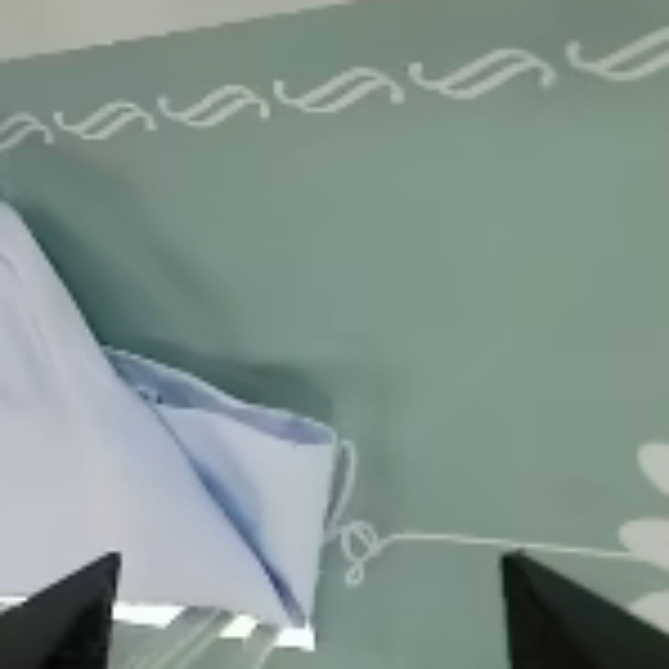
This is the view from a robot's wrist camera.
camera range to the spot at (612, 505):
24.1 cm
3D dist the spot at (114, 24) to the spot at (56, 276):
7.0 cm
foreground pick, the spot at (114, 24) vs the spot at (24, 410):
The spot at (114, 24)
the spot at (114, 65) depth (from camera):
26.7 cm
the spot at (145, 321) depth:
28.7 cm
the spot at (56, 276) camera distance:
28.7 cm
